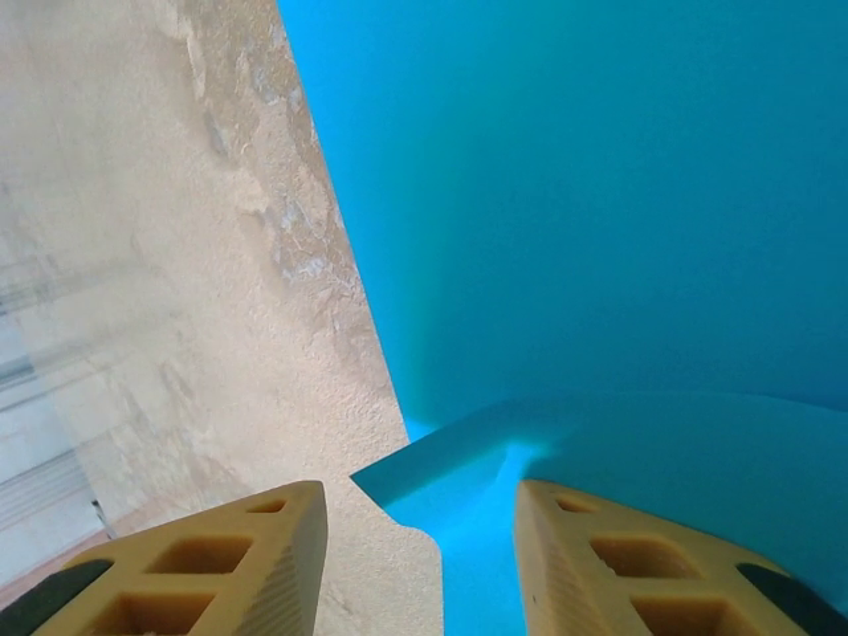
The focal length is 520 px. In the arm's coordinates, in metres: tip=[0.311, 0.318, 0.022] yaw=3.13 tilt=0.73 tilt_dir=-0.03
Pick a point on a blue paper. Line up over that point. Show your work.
Blue paper: at (457, 463)
Going straight down, the gripper lands at: (424, 503)
Gap right in the picture ≈ 0.006 m
Gap up in the picture ≈ 0.012 m
Picture right, in the arm's axes = (cos(yaw), sin(yaw)) = (cos(3.13), sin(3.13)) = (-1.000, 0.012)
Picture up, in the arm's axes = (-sin(yaw), cos(yaw)) = (-0.012, -1.000)
Move = gap right × picture right + gap up × picture up = 0.006 × (-1.000, 0.012) + 0.012 × (-0.012, -1.000) = (-0.006, -0.012) m
New position = tip + move = (0.311, 0.318) + (-0.006, -0.012) = (0.305, 0.306) m
Distance to move = √((-0.006)² + (-0.012)²) = 0.013 m
Already lined up (within 0.02 m)? 0.013 < 0.02, so yes
